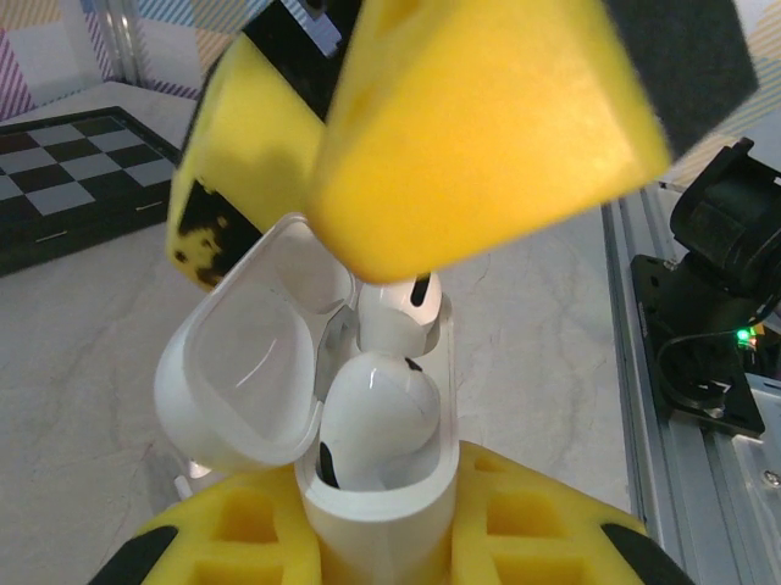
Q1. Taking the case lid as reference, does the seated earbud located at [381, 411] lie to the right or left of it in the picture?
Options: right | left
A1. right

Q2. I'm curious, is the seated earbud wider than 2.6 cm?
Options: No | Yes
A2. No

